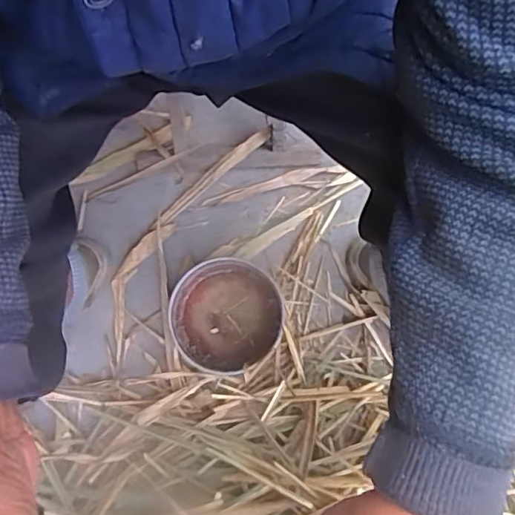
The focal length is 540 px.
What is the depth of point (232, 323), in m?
0.76
